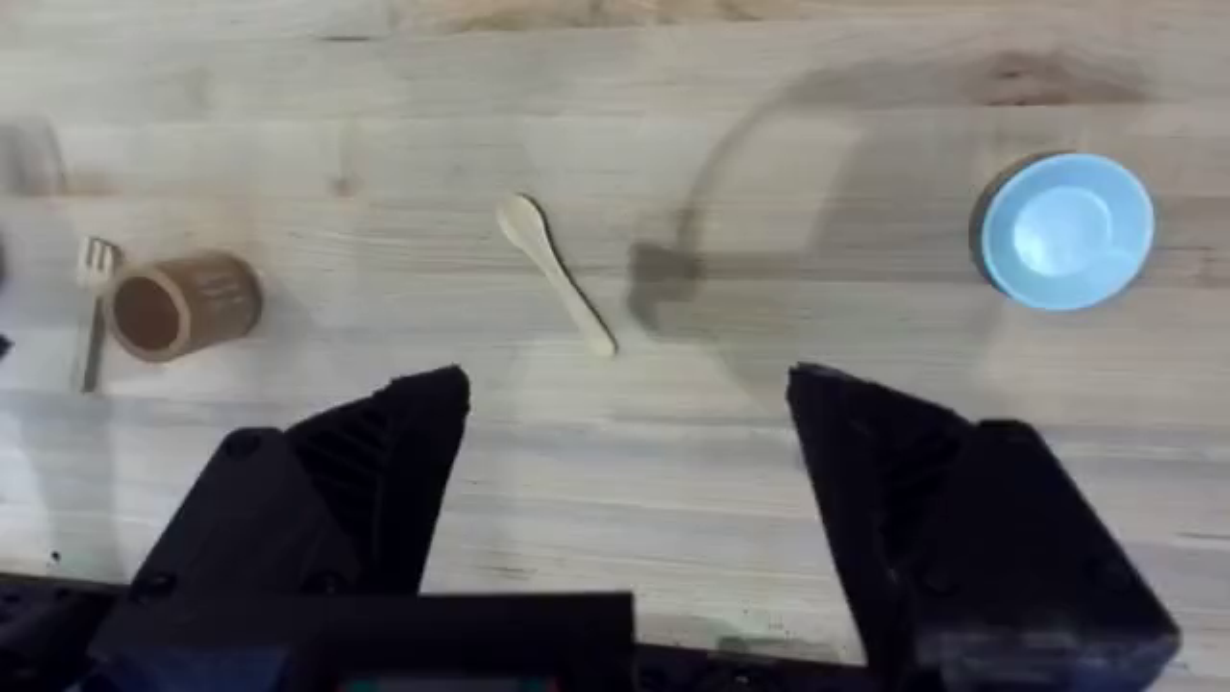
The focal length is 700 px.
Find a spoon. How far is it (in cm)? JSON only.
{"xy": [554, 271], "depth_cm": 41.4}
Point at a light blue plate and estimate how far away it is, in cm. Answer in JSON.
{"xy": [1061, 229], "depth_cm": 36.3}
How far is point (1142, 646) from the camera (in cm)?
9.8
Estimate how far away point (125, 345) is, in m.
0.414
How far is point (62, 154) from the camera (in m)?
0.456
